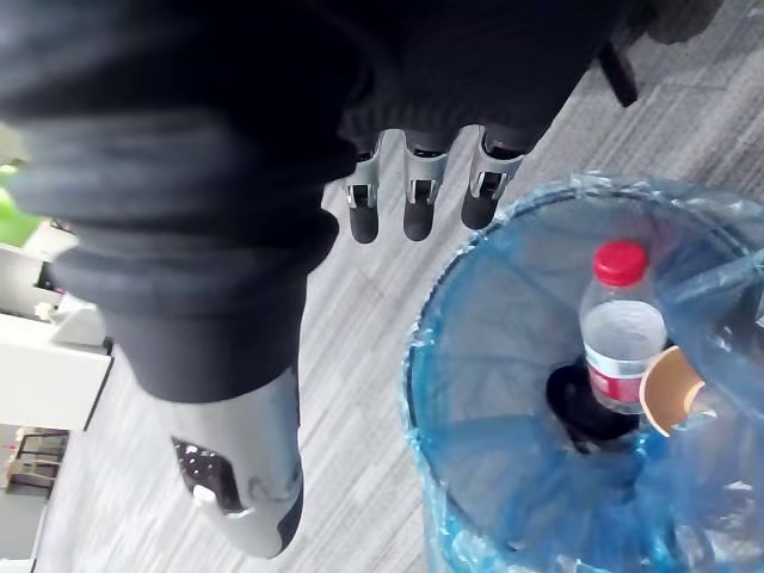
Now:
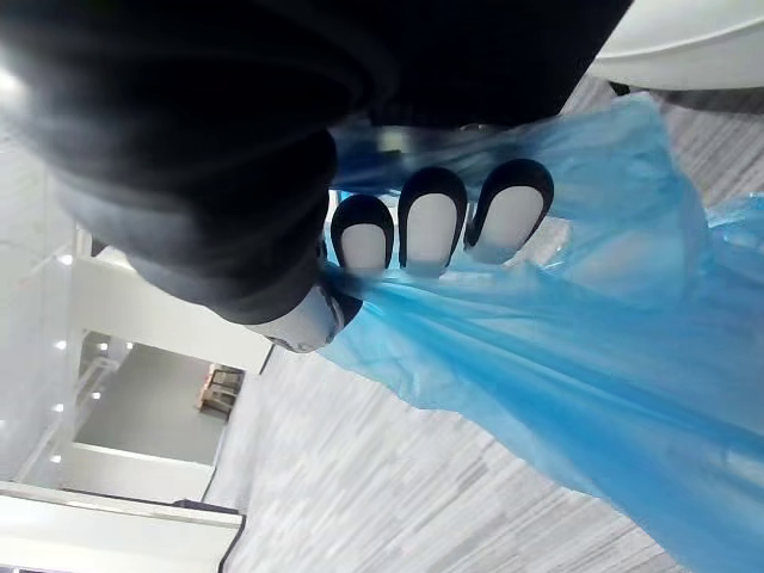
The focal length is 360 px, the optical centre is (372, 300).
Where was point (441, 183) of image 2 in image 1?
moved
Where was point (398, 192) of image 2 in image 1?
moved
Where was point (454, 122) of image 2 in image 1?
on the gripper
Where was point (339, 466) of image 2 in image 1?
[158, 525]
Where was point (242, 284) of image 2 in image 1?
on the gripper
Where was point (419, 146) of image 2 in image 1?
moved
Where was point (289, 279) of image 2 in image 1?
on the gripper
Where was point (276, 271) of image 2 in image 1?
on the gripper
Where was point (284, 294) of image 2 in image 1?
on the gripper
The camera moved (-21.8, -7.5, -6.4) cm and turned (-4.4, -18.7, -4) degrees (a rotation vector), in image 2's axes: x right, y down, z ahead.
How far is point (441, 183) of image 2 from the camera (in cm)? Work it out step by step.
In image 1: it moved, so can't triangulate
Depth ≈ 7.9 cm
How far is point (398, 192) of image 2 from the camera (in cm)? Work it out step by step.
In image 1: it moved, so can't triangulate
Depth ≈ 8.5 cm
